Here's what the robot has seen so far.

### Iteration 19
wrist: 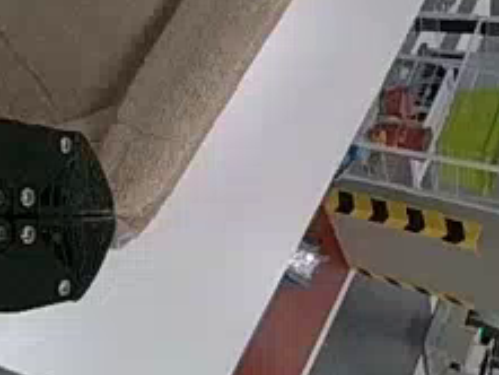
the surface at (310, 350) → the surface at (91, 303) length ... 9 ft
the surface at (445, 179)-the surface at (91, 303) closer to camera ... The surface at (91, 303)
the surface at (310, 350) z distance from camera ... 10 ft

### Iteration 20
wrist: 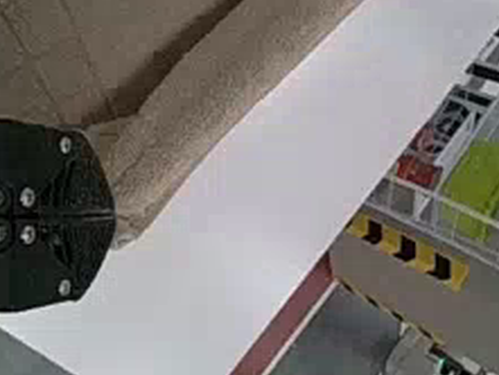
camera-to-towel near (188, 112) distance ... 1 ft
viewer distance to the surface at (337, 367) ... 15 ft
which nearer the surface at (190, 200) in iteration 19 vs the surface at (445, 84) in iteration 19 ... The surface at (190, 200) in iteration 19
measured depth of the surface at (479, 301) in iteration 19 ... 9 ft
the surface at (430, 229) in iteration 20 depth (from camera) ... 7 ft
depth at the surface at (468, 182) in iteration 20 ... 6 ft
